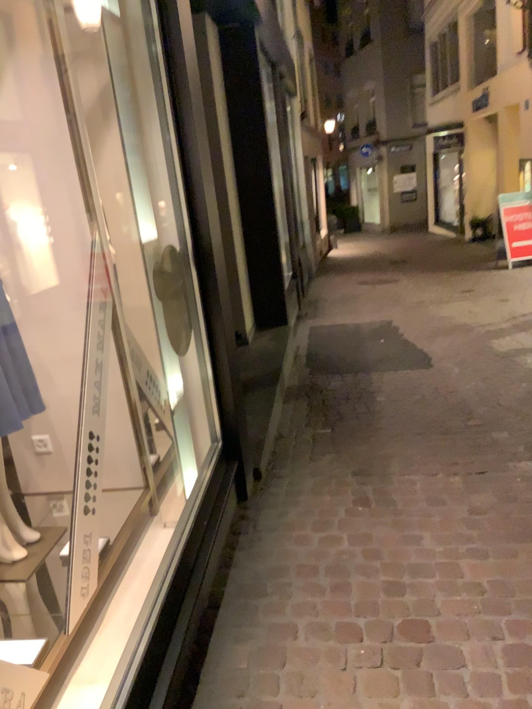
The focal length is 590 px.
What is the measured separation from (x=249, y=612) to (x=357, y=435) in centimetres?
162

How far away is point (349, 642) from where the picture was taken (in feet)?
5.94

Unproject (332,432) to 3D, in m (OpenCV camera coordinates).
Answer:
(0.41, 0.51, 3.53)

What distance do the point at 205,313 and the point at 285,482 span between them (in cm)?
98

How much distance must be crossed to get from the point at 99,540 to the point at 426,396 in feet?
8.57

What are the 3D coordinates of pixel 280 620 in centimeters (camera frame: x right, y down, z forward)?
(5, 90, 194)

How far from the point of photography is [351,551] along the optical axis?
2.28 meters

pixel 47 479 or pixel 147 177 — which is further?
pixel 47 479

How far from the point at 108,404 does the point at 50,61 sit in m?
1.41

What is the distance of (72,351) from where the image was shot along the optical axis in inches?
104

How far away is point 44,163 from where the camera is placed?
2398 mm

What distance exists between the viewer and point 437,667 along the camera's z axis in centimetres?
168

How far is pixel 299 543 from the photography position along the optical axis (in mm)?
2367

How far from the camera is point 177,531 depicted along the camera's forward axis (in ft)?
6.63

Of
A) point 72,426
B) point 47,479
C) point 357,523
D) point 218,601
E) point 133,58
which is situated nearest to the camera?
point 218,601

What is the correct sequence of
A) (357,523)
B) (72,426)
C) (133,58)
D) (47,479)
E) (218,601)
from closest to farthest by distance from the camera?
(218,601)
(133,58)
(357,523)
(72,426)
(47,479)

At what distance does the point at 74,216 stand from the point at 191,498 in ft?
4.16

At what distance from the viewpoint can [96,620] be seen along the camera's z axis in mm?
1979

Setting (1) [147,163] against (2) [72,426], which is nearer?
(1) [147,163]

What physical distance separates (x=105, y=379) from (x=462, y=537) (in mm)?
1618

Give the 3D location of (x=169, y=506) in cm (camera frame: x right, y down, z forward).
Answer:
(-45, 76, 279)

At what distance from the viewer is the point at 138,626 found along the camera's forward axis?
5.18 ft

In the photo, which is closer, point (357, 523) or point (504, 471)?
point (357, 523)
